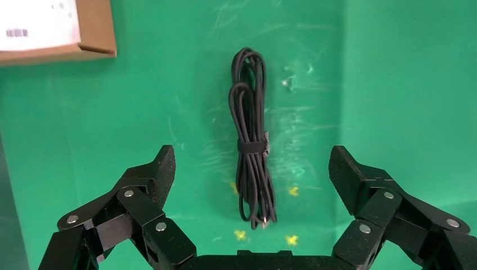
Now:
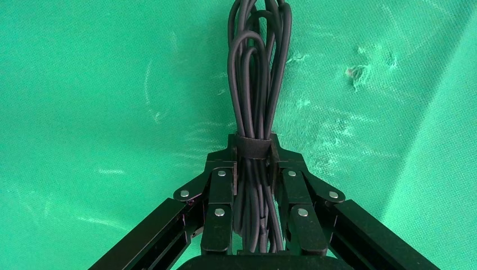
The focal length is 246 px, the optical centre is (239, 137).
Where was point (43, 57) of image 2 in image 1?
[112, 132]
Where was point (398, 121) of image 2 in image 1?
[327, 102]
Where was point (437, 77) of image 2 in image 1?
[341, 67]
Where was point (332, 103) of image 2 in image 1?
[281, 105]
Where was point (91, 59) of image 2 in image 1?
[137, 125]
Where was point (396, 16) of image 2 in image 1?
[300, 41]
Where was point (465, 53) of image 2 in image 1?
[352, 48]
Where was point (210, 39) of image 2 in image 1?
[197, 92]
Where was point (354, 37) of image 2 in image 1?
[280, 62]
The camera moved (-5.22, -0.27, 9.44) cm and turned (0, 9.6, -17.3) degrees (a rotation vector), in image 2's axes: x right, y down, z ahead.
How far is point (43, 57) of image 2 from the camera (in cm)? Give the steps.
In image 1: (112, 132)
Lens distortion: small
With the camera's turn undone = (112, 132) rotated by (0, -9.6, 17.3) degrees = (63, 83)
Parallax in y = 83 - 57 = 26 px
Pixels from centre = 83 - 137 = -54 px
Depth = (focal length * move down - pixels from centre * move ahead) / parallax = (246 * (-0.27) - (-54) * 9.44) / 26 = (-66.42 - (-509.76)) / 26 = 443.34 / 26 = 17.1 cm
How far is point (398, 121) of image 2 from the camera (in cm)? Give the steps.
In image 1: (327, 102)
Lens distortion: small
With the camera's turn undone = (327, 102) rotated by (0, -9.6, 17.3) degrees = (289, 124)
Parallax in x = 289 - 398 = -109 px
Pixels from centre = 289 - 239 = 50 px
Depth = (focal length * move right - pixels from centre * move ahead) / parallax = (246 * (-5.22) - 50 * 9.44) / (-109) = (-1284.12 - 472) / (-109) = -1756.12 / (-109) = 16.1 cm
